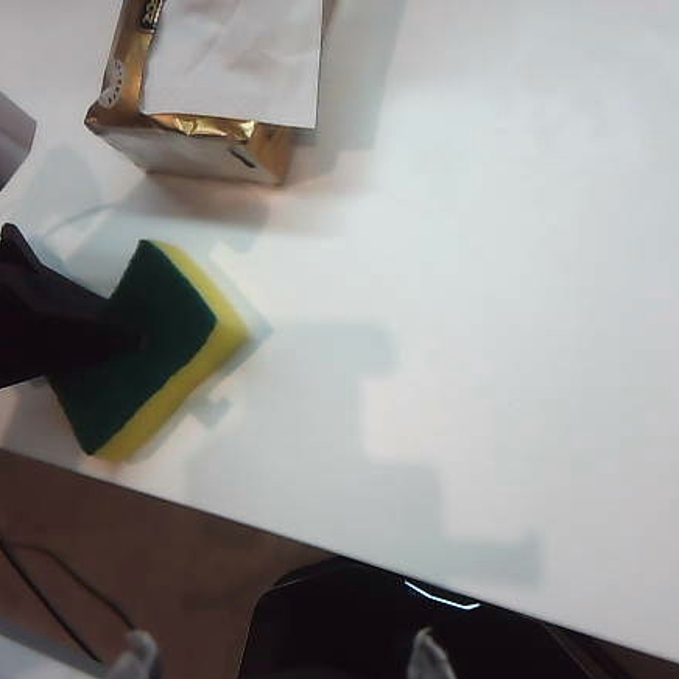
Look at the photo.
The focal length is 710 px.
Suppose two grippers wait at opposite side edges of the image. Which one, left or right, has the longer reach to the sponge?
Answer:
right
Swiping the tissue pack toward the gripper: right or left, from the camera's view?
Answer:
right
